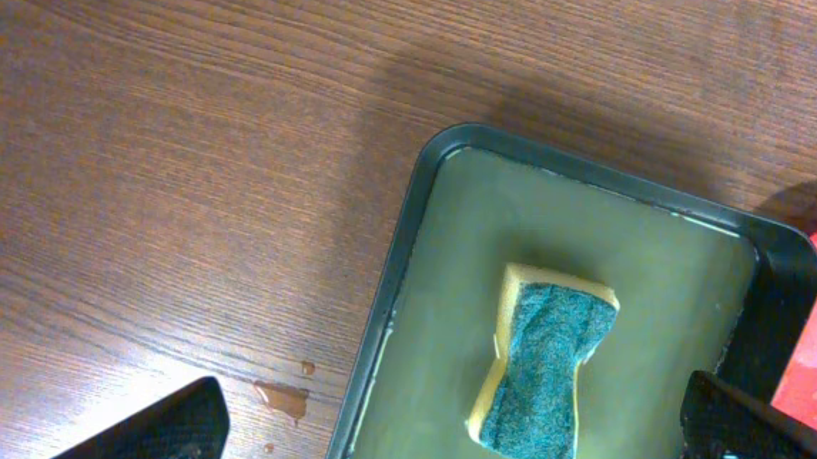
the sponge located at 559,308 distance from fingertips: 13.1 centimeters.
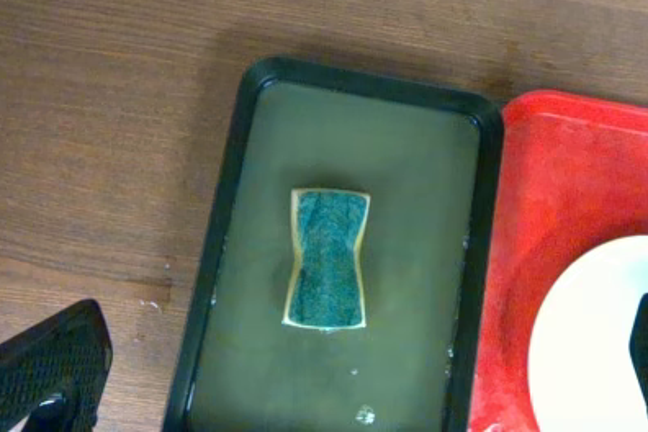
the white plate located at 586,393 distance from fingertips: 35.4 centimeters.
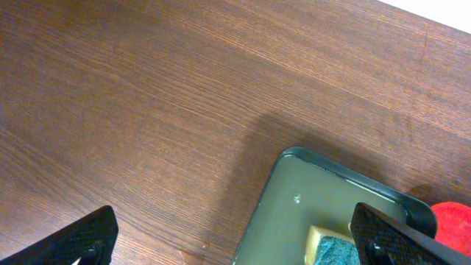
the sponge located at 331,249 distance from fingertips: 21.5 centimeters.
